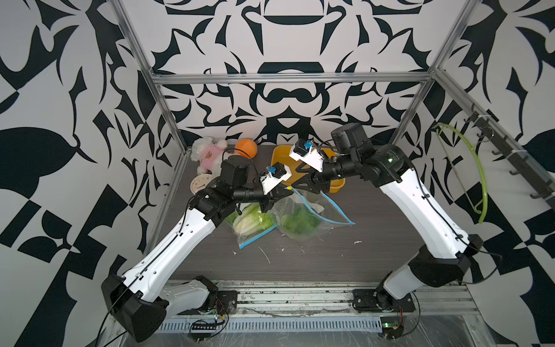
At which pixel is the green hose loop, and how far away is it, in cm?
(484, 203), 67.5 cm
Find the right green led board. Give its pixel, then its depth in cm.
(391, 326), 71.3 cm
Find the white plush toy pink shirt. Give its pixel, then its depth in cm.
(205, 150), 108.8 cm
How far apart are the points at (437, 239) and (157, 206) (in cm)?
104.9
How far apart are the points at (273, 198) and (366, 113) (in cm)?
81.3
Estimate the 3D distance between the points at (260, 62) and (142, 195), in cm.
74.0
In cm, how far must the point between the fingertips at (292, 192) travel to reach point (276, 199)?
9.5
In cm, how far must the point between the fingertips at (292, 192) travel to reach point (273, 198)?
10.3
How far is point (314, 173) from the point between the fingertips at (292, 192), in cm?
12.9
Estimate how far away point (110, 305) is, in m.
0.39
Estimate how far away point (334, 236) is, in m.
0.92
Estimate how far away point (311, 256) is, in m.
0.86
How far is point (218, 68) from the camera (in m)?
0.93
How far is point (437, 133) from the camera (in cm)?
90.6
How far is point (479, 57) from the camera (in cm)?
74.1
